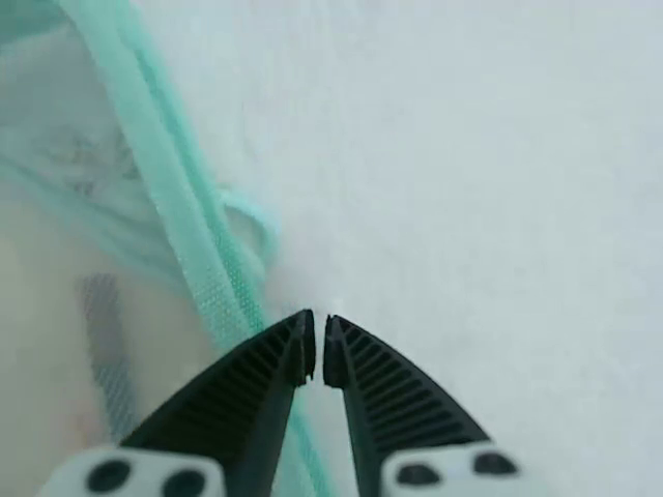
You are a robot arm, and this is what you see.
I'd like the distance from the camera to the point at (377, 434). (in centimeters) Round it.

9

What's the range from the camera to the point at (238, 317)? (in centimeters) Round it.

15

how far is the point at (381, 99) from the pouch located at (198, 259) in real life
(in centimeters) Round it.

8

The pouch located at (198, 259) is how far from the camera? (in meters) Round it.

0.15

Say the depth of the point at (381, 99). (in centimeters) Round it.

15

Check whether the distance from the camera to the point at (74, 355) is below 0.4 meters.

Yes.

